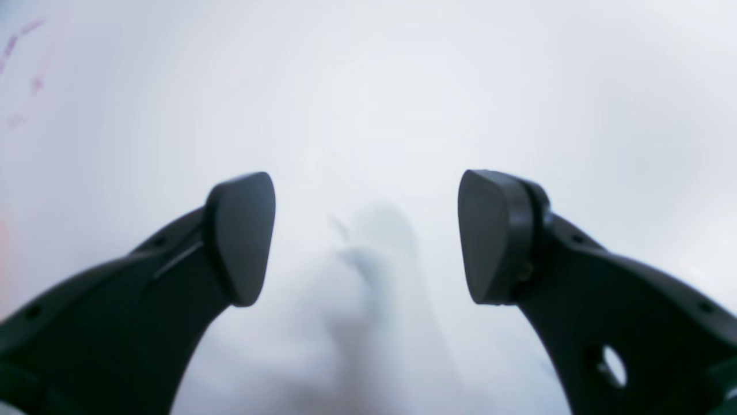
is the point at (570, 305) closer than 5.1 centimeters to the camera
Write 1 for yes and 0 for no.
0

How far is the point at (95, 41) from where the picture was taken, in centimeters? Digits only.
24.6

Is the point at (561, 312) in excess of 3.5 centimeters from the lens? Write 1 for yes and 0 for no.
1

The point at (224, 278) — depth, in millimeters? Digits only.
81

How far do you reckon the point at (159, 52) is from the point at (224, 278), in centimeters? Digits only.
24.5

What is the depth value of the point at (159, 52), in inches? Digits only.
9.4

